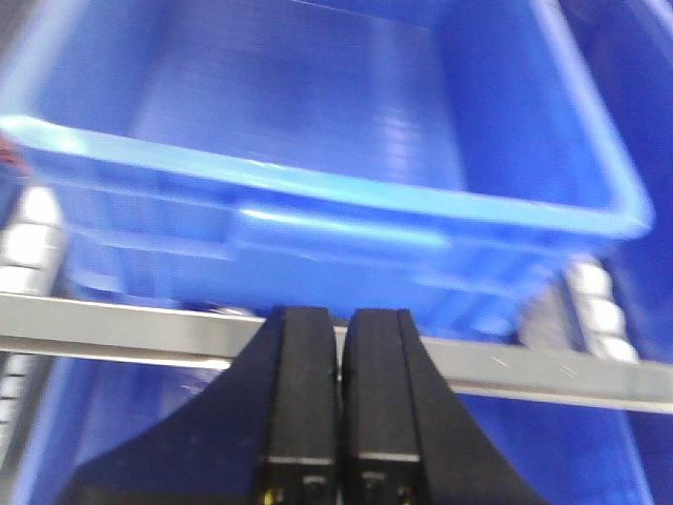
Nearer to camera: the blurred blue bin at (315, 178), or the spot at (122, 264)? the blurred blue bin at (315, 178)
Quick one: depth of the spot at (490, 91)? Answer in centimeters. 43.7cm
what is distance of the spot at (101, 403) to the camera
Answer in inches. 32.8in
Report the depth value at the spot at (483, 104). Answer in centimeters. 44.8cm
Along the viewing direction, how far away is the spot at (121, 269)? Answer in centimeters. 31.2cm
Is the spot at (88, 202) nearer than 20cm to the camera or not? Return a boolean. false
